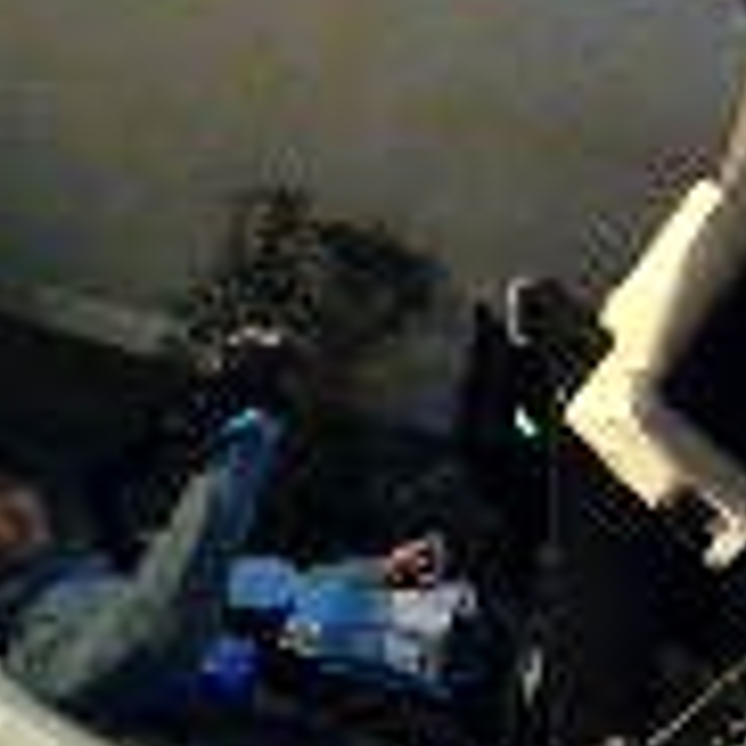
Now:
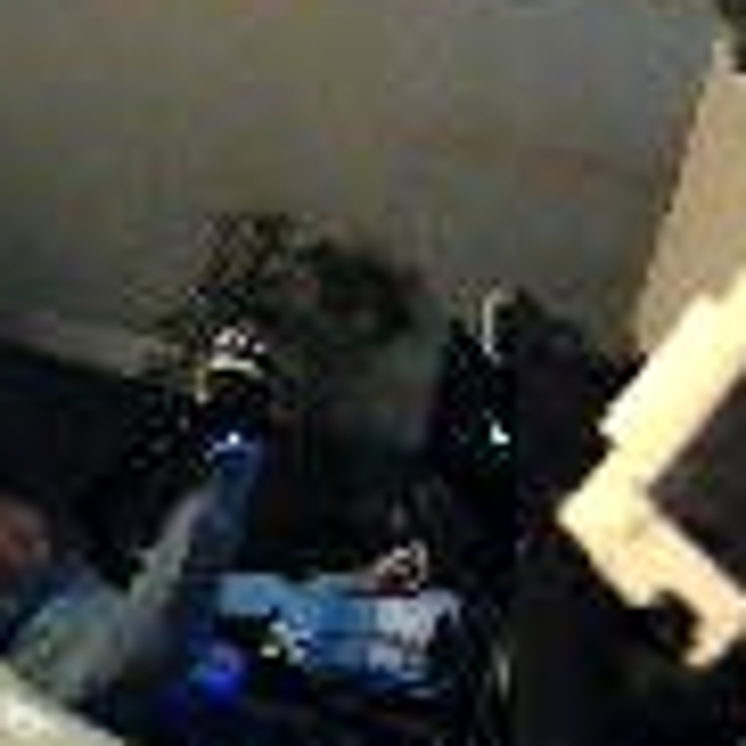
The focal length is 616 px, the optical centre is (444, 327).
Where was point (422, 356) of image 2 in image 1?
[441, 341]
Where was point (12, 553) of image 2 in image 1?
[11, 539]
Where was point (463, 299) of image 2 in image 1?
[486, 282]
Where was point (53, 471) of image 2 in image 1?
[59, 450]
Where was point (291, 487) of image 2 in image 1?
[305, 480]
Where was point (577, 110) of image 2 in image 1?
[602, 92]
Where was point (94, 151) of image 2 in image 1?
[106, 127]
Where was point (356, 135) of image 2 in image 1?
[375, 113]
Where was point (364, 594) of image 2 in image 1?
[379, 584]
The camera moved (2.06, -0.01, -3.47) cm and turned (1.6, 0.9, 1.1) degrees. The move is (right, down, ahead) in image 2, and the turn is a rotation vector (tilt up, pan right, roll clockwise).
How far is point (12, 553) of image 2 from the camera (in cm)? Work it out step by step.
Same point in image 1: (11, 539)
Lens distortion: too large to triangulate
Depth by eye ~ 83.2 cm
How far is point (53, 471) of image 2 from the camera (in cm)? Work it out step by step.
Same point in image 1: (59, 450)
Lens distortion: too large to triangulate
Depth by eye ~ 210.7 cm
